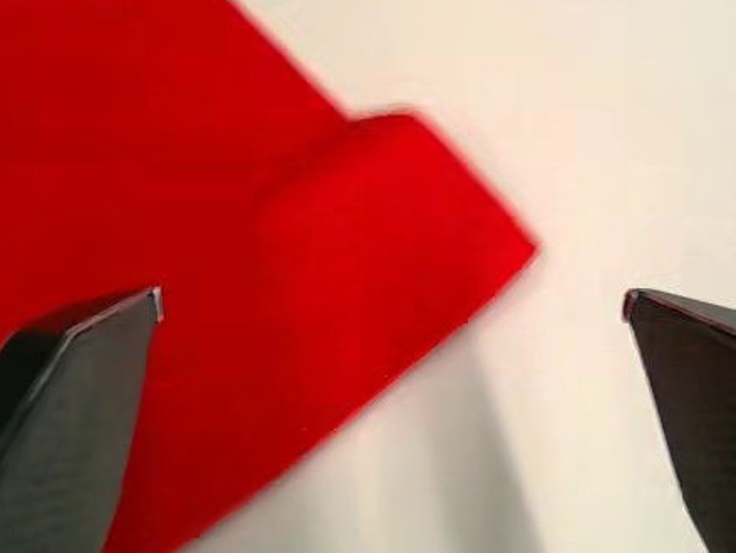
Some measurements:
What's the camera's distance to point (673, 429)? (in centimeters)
9.1
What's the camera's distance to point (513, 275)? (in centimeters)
15.7
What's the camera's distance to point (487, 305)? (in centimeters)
15.3
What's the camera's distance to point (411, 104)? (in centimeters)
18.7
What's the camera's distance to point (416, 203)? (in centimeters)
16.3
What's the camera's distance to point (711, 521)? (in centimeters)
8.1
